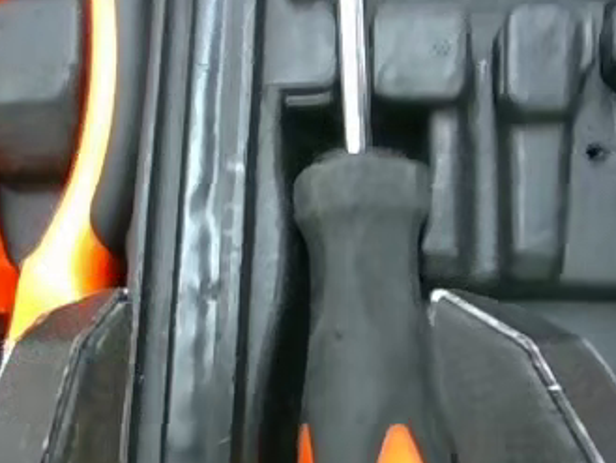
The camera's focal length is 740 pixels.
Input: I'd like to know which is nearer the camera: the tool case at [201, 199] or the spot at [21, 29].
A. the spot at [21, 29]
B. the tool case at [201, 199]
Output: B. the tool case at [201, 199]
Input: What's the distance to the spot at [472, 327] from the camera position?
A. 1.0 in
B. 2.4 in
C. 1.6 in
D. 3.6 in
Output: D. 3.6 in
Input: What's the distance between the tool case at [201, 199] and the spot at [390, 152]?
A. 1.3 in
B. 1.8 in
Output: A. 1.3 in
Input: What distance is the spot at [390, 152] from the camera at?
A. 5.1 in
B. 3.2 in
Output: A. 5.1 in
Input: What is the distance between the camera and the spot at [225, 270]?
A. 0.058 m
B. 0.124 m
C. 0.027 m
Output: B. 0.124 m
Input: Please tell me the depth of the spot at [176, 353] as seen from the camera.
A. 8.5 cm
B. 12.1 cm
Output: B. 12.1 cm
